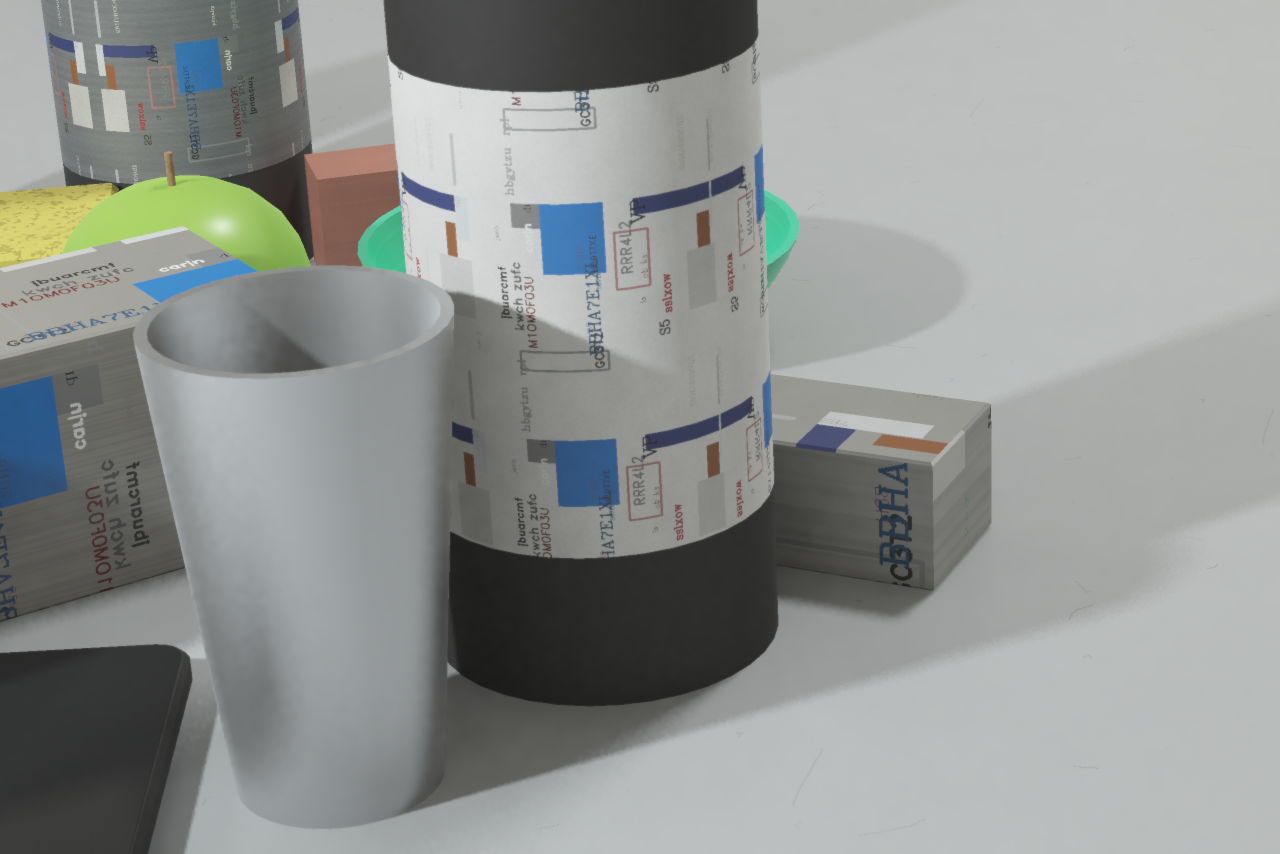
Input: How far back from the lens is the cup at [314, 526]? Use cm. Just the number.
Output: 60.9
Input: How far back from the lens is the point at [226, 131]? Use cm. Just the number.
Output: 96.9
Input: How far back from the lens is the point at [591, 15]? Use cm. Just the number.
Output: 62.7
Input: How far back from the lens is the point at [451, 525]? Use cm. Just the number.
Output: 69.5
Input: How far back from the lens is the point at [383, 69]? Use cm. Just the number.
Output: 124.4
